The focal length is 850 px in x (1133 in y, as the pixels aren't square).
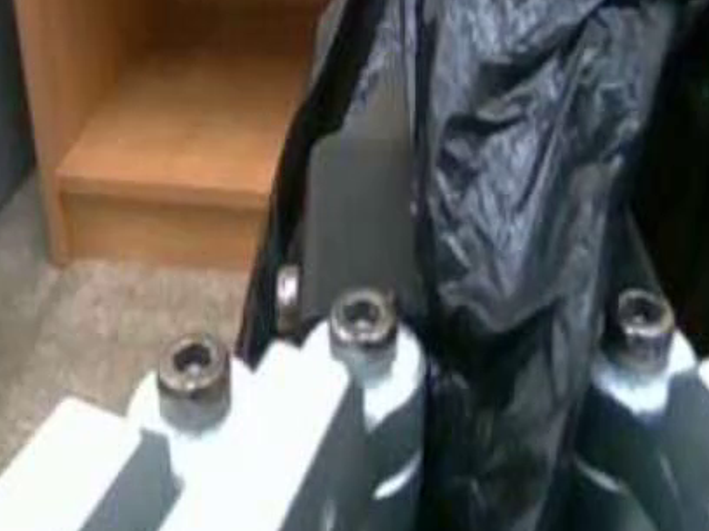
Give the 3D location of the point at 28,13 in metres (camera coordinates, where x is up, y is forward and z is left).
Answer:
(0.144, 0.629, 0.247)

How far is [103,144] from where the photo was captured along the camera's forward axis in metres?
0.733

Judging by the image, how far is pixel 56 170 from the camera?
70.0cm

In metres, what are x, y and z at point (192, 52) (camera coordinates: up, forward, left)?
(0.163, 0.850, 0.165)

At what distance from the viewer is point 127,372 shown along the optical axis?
0.659 m

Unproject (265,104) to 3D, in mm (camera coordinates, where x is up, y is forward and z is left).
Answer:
(114, 789, 84)

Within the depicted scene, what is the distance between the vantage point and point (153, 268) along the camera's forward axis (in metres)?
0.742

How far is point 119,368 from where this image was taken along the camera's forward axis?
0.663m

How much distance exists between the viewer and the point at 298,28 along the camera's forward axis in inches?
34.86

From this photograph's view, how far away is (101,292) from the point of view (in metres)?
0.721

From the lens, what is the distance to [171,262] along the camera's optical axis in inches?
29.10

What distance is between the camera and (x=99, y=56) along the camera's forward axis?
29.63 inches
